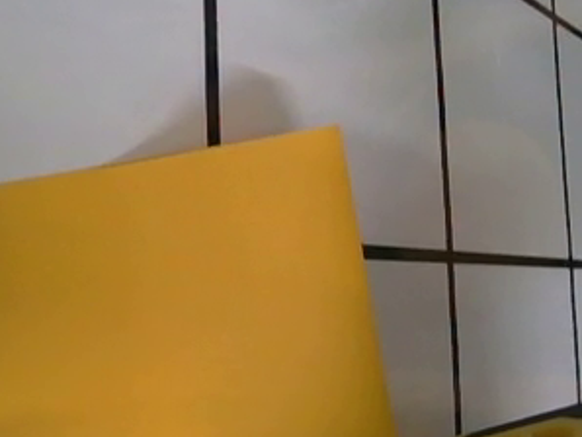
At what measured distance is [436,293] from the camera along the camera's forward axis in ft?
0.75

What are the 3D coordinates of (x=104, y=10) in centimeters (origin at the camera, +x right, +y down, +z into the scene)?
(-3.4, -3.8, 14.1)

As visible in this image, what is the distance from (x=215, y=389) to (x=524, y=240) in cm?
16.7

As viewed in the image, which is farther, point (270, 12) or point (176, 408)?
point (270, 12)

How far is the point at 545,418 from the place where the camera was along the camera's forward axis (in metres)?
0.20

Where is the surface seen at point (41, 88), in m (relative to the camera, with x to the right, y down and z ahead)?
(-0.042, -0.022, 0.128)

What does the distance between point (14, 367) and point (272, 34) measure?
9.8cm

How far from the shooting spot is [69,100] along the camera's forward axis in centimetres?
13.3

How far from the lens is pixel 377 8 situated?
0.711 ft

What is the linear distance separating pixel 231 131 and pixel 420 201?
79mm

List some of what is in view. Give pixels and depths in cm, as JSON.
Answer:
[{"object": "paper", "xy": [168, 338], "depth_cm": 14.1}]

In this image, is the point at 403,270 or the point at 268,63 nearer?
the point at 268,63

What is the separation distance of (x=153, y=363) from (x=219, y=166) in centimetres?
4.1

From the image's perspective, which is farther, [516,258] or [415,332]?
[516,258]

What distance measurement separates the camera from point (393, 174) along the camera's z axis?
0.705 feet

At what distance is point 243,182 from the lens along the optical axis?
0.506 feet

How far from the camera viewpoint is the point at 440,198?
0.23 meters

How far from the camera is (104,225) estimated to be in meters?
0.13
